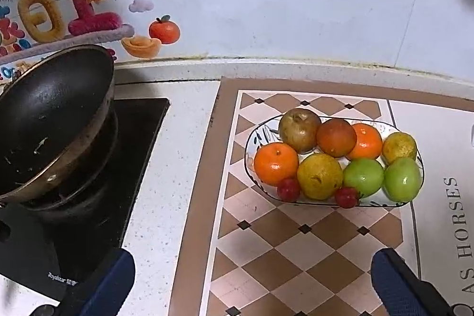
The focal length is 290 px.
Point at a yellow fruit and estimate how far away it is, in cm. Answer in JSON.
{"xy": [319, 173], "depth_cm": 35.9}
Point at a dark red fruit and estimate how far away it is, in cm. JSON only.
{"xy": [287, 188], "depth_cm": 37.0}
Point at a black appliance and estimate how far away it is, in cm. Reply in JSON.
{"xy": [52, 248], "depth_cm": 37.9}
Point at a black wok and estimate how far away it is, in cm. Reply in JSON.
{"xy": [36, 132], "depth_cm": 43.9}
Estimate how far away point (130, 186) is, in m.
0.438
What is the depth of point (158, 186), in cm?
44.1
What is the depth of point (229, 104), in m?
0.530
